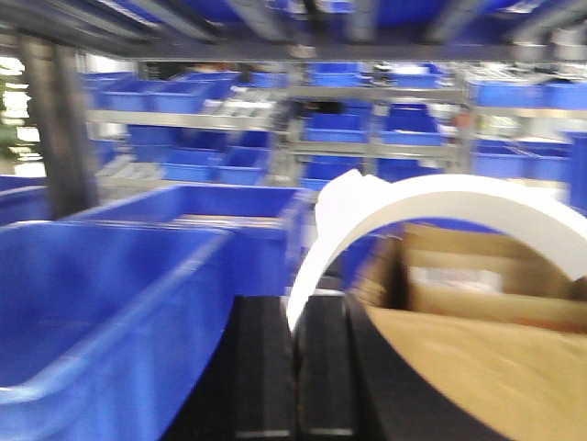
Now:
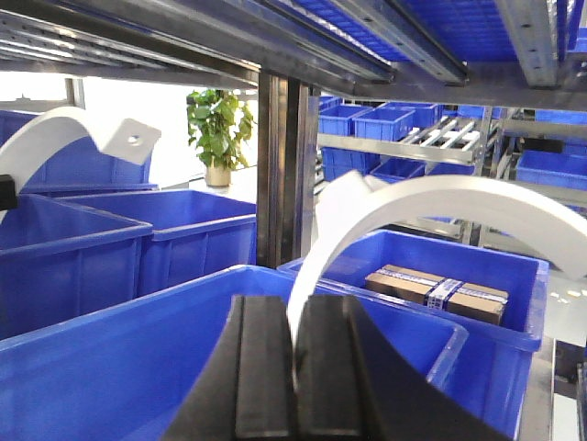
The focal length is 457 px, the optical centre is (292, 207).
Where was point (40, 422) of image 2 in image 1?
out of view
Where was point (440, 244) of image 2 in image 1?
[228, 188]
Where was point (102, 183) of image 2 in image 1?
out of view
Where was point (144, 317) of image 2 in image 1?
out of view
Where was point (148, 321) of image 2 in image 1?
out of view
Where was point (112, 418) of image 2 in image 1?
out of view
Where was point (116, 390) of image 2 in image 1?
out of view
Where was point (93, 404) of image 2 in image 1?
out of view
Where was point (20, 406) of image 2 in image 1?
out of view
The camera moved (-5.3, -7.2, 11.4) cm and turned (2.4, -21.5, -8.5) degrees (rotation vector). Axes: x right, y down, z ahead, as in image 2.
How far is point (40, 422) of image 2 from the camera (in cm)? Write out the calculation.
Same point in image 1: out of view, so can't triangulate
Depth by eye ≈ 41.1 cm
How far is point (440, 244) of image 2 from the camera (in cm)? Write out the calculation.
Same point in image 1: (228, 188)
Lens distortion: small
Corrected for the turn = (228, 188) rotated by (-2.4, 21.5, 8.5) degrees = (403, 211)
Disparity in x = 403 − 440 = -37 px
Pixels from centre = 403 − 292 = 111 px
Depth = (focal length × move right − pixels from centre × move ahead) ÷ disparity = (457 × (-5.3) − 111 × 11.4) ÷ (-37) = (-2422.1 − 1265.4) ÷ (-37) = -3687.5 ÷ (-37) = 99.7 cm
